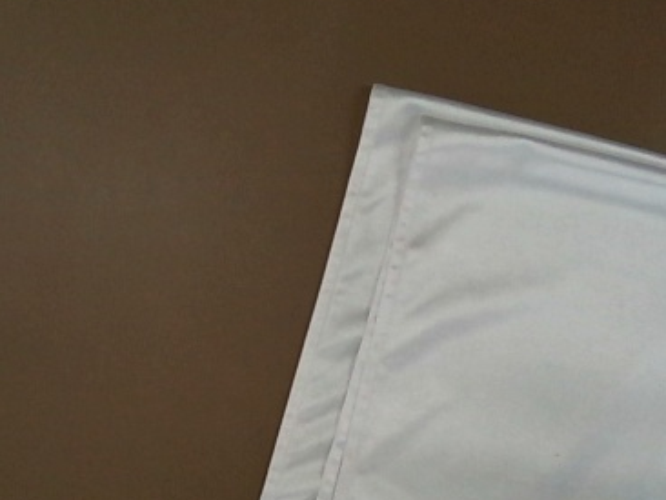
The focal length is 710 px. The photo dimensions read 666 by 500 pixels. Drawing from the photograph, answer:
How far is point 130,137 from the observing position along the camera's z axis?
1.801 ft

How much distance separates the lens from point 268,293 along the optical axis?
544 millimetres

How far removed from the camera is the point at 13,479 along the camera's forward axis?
535 mm

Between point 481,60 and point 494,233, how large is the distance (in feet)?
0.44

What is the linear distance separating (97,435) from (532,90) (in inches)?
16.94

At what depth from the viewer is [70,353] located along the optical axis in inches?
21.29

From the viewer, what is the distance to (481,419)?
1.772 ft

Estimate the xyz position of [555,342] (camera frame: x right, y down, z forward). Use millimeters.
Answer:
(172, 72, 543)

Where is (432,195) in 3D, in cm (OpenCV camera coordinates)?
(7.5, -4.1, 54.5)

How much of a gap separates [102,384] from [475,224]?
0.31 meters

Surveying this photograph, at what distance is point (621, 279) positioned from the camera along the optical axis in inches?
21.47

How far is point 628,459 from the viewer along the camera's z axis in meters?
0.54

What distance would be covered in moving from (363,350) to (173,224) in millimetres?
175

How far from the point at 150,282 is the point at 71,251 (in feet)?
0.21

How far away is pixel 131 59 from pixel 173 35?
0.04 metres

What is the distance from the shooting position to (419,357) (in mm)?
541

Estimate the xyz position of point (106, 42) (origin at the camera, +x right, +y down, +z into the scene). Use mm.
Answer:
(-175, -159, 552)

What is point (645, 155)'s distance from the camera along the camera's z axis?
0.55 m
